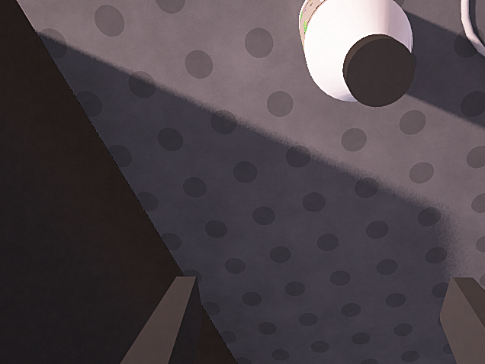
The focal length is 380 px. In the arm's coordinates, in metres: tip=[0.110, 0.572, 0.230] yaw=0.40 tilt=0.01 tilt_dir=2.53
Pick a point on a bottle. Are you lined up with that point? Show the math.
Bottle: pixel (368, 59)
Spot straight below the gripper: (295, 60)
Offset right in the image ≈ 0.027 m
Offset up in the image ≈ 0.038 m
Image right, in the arm's axes = (cos(yaw), sin(yaw)) = (cos(0.40), sin(0.40)) = (0.921, 0.389)
Image up, in the arm's axes = (-sin(yaw), cos(yaw)) = (-0.389, 0.921)
Move = offset right * image right + offset up * image up = 0.027 * (0.921, 0.389) + 0.038 * (-0.389, 0.921) = (0.010, 0.046) m
Goal = tip + move = (0.110, 0.572) + (0.010, 0.046) = (0.120, 0.618) m
Distance to move = sqrt(0.010^2 + 0.046^2) = 0.047 m
Lined up (within 0.02 m)? 0.047 >= 0.02, so no
